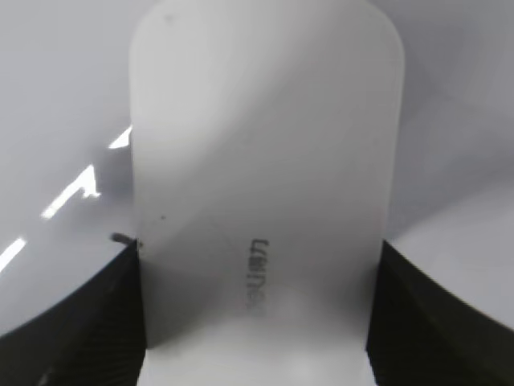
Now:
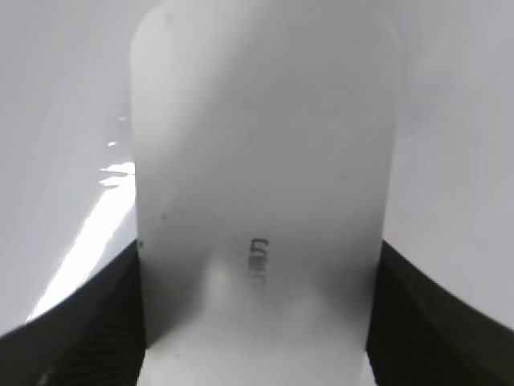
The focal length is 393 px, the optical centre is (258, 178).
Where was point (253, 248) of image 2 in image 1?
moved
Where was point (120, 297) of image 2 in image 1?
on the gripper
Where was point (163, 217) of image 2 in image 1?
moved
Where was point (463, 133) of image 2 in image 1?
out of view
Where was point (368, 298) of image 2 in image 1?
on the gripper
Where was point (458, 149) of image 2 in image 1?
out of view
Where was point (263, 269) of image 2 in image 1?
moved
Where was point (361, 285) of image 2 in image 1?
on the gripper
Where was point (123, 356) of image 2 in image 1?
on the gripper
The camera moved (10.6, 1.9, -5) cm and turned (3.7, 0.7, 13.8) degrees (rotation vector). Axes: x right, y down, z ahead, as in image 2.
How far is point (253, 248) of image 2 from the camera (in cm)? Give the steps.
Same point in image 1: it moved, so can't triangulate
Depth by eye ≈ 9.7 cm
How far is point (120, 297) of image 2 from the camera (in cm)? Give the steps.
Same point in image 1: it moves with the camera, so can't triangulate
Depth by eye ≈ 8.8 cm
